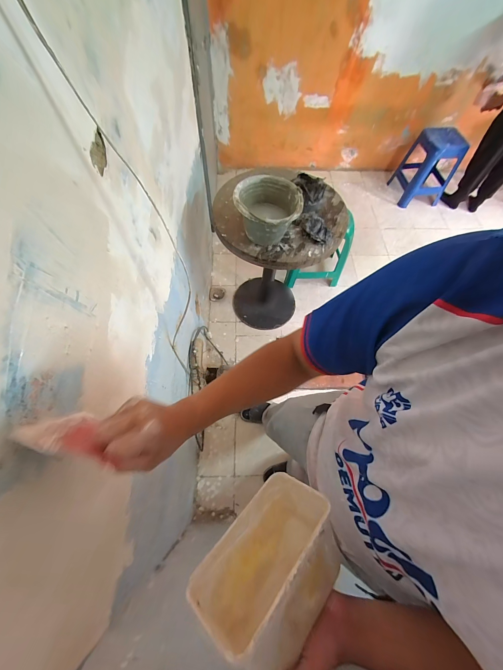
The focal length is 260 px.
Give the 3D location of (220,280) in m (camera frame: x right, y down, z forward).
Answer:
(-0.237, -0.407, 1.922)

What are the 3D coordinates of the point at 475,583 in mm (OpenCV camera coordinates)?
(162, 181, 188)

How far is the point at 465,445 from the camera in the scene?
18.2 centimetres

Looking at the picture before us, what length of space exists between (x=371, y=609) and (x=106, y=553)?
0.44 meters

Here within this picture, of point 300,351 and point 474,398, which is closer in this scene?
point 474,398

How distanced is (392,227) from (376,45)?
3.924 ft

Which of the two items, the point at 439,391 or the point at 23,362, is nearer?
the point at 439,391

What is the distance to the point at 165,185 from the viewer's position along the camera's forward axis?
80.7 centimetres

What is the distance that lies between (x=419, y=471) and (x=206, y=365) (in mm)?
1427

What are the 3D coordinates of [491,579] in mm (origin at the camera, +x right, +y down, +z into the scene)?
(163, 166, 175)

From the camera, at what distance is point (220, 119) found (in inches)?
89.84

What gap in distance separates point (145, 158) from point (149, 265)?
0.26 metres

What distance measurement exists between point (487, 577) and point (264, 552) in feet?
1.06

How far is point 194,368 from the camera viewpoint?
3.746 feet

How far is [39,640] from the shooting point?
31.7 cm

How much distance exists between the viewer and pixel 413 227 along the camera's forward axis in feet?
7.26

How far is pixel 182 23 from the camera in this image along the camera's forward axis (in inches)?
43.36

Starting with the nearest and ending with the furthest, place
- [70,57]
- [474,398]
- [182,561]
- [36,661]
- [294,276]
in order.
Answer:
[474,398], [36,661], [70,57], [182,561], [294,276]

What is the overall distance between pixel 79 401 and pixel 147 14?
39.60 inches

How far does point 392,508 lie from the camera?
0.28 meters

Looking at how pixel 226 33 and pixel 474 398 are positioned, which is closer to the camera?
pixel 474 398

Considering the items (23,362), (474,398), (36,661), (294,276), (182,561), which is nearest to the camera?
(474,398)

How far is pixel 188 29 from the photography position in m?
1.19
